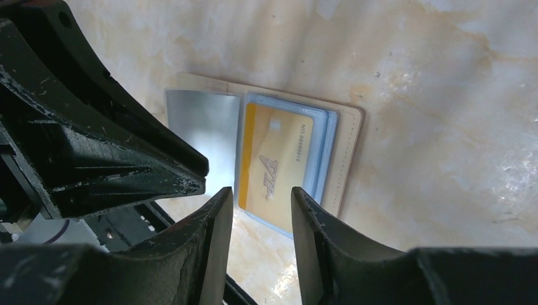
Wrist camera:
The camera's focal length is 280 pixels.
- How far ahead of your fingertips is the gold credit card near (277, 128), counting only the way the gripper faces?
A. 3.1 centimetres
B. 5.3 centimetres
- B. 5.3 centimetres
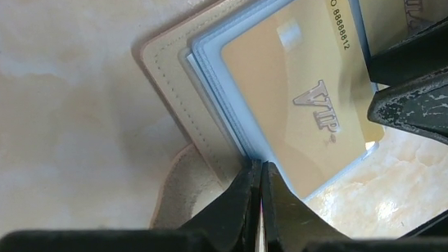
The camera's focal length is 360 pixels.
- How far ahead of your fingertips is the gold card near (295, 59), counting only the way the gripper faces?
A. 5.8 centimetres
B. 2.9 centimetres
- B. 2.9 centimetres
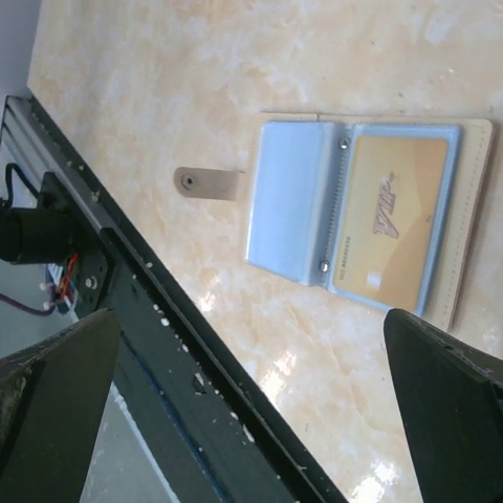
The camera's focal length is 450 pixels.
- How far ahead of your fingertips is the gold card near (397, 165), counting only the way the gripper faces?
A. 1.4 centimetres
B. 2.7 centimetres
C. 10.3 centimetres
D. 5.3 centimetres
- C. 10.3 centimetres
